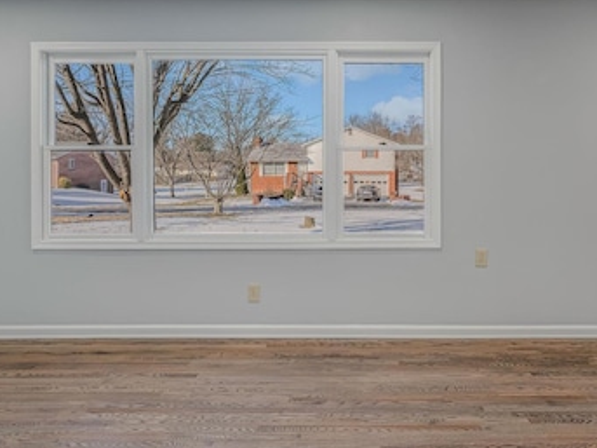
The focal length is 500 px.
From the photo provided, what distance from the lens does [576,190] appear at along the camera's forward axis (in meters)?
3.42

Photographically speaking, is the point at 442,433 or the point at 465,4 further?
the point at 465,4

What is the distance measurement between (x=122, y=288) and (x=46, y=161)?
3.50 feet

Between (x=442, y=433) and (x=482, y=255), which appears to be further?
(x=482, y=255)

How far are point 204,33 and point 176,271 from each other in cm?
170

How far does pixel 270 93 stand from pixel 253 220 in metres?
0.95

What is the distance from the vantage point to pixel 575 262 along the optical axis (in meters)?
3.47

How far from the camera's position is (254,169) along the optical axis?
3781 mm

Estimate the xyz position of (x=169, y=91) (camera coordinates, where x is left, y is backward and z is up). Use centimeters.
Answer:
(93, -372, 98)

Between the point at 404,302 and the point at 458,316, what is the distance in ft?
1.31

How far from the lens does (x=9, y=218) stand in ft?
12.5

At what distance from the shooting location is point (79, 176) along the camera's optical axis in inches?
153

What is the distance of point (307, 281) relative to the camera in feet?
12.1

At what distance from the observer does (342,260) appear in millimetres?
3665

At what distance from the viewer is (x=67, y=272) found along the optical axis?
3834 millimetres

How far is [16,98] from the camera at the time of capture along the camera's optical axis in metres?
3.71

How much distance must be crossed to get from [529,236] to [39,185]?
11.5 ft

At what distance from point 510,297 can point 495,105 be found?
1.38 meters

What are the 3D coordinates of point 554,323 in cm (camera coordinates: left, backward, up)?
(-184, -354, -71)

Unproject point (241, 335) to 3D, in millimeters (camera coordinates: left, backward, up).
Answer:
(386, -3750, -771)
